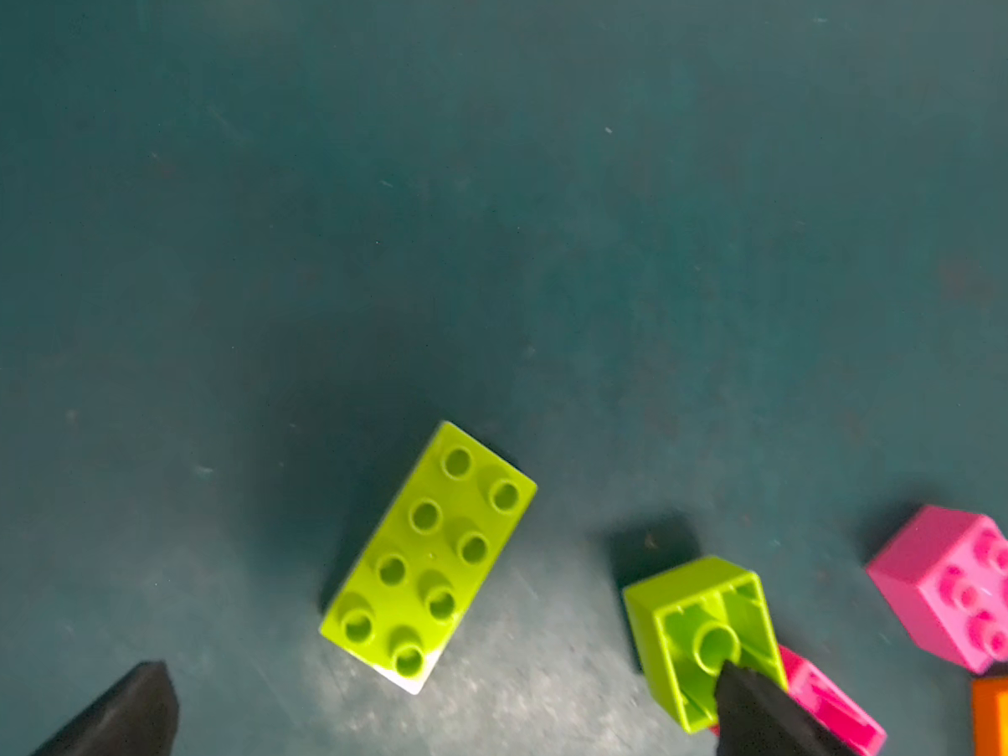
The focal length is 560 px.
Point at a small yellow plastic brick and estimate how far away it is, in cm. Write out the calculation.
Position in the image: (409, 590)
Endpoints: (377, 527), (479, 587)
Size in the image = sqrt((479 - 377)^2 + (587 - 527)^2) = 118 px
True size ≈ 3.1 cm
Depth = focal length * true size / size in the image = 560 * 3.1 / 118 = 14.7 cm
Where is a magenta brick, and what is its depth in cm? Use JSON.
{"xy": [951, 576], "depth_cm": 16.4}
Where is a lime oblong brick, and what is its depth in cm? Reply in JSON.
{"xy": [700, 614], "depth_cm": 15.2}
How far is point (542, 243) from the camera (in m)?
0.168
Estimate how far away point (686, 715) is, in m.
0.151
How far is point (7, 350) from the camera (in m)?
0.147
